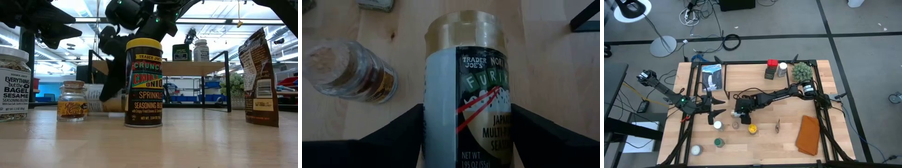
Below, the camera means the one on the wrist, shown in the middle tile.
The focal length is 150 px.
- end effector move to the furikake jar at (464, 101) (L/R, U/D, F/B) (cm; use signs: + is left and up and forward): 0.4, 2.1, -2.7
